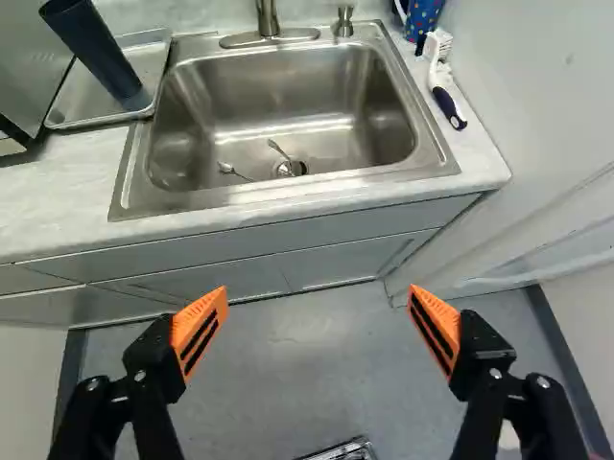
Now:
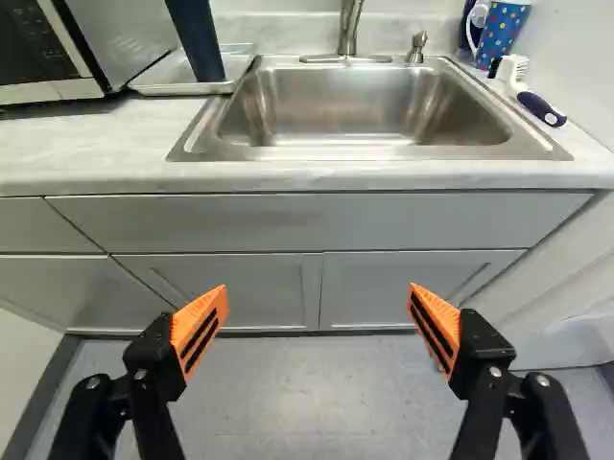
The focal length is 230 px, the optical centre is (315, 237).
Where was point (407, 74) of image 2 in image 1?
[336, 51]
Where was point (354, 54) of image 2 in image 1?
[277, 33]
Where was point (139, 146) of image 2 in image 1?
[80, 204]
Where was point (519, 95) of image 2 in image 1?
[434, 89]
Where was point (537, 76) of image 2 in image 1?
[460, 55]
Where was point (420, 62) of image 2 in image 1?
[350, 35]
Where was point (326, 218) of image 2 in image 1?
[265, 238]
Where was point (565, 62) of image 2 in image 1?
[478, 52]
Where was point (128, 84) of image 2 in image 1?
[44, 124]
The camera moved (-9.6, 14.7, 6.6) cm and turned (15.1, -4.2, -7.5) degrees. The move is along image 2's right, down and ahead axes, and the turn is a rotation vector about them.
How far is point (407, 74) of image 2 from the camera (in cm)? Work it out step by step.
Same point in image 1: (336, 51)
Lens distortion: small
With the camera's turn undone = (336, 51) rotated by (-15.1, 4.2, 7.5) degrees = (366, 138)
Shift in y = 138 - 74 = 64 px
Pixels from centre = 138 - 237 = -99 px
Depth = (focal length · move down - pixels from centre · move ahead) / shift = (230 · 14.7 - (-99) · 6.6) / 64 = (3381 - (-653.4)) / 64 = 4034.4 / 64 = 63.0 cm
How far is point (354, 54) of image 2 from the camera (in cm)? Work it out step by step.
Same point in image 1: (277, 33)
Lens distortion: small
With the camera's turn undone = (277, 33) rotated by (-15.1, 4.2, 7.5) degrees = (318, 122)
Shift in y = 122 - 54 = 68 px
Pixels from centre = 122 - 237 = -115 px
Depth = (focal length · move down - pixels from centre · move ahead) / shift = (230 · 14.7 - (-115) · 6.6) / 68 = (3381 - (-759)) / 68 = 4140 / 68 = 60.9 cm
